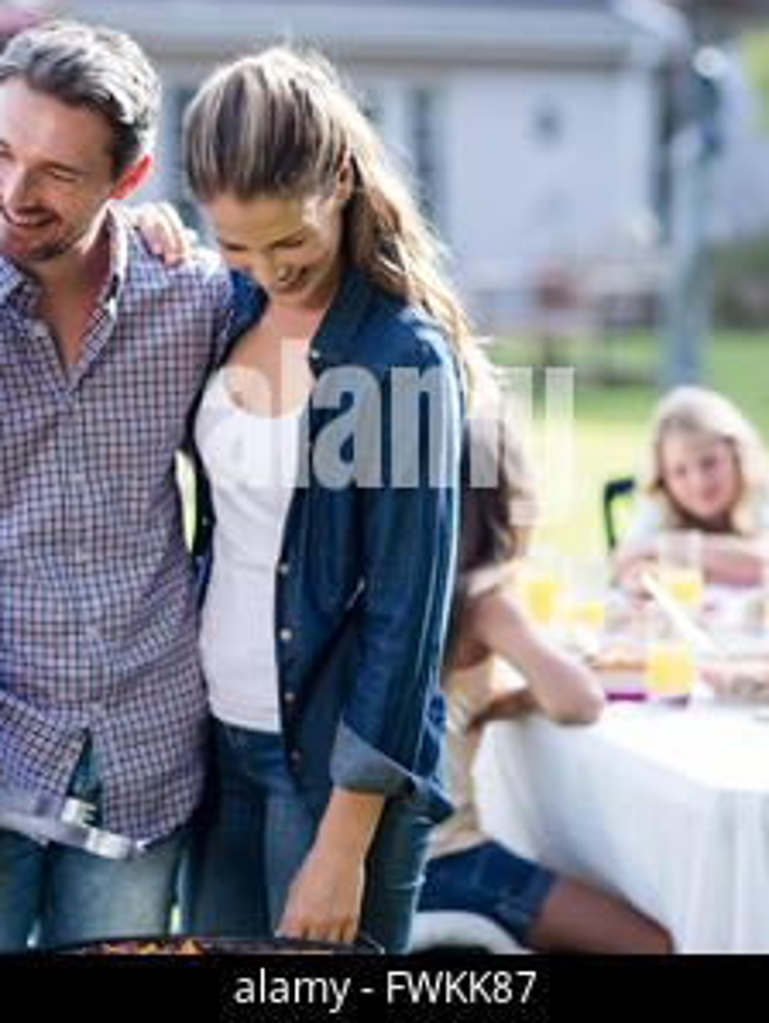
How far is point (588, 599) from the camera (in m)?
4.246
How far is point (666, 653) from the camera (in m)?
3.662
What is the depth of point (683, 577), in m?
4.547
